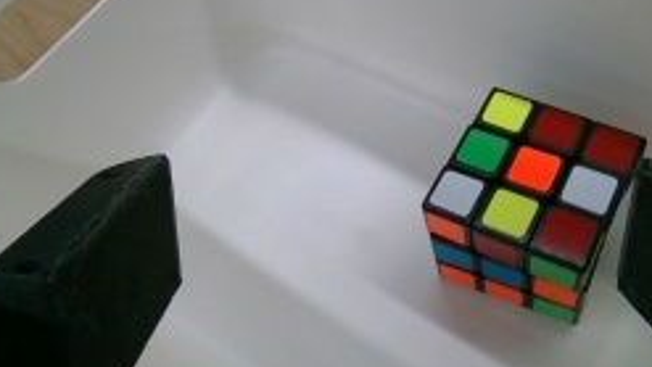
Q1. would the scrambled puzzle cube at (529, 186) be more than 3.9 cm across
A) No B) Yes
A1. B

